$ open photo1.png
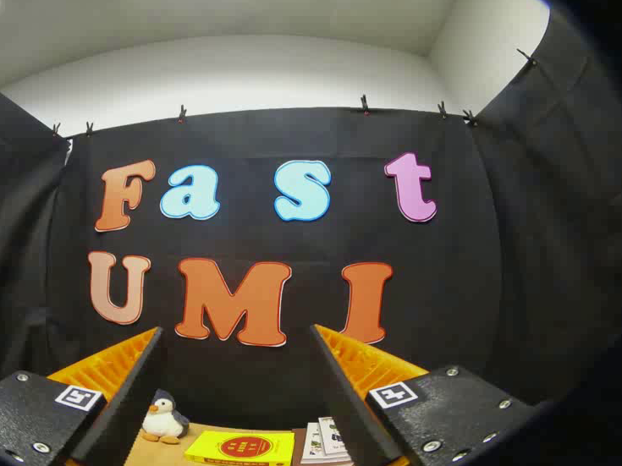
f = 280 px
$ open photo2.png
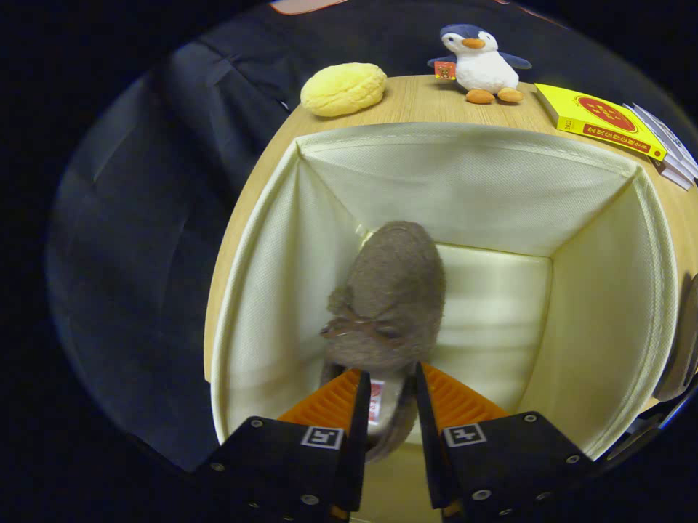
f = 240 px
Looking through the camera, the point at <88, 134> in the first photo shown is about 98.5 cm away.
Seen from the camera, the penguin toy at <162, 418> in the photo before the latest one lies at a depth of 49.5 cm.
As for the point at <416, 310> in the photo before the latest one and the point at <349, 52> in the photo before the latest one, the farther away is the point at <349, 52> in the photo before the latest one.
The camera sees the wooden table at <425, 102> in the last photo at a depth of 32.2 cm.
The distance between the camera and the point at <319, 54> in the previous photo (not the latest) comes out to 152.8 cm.
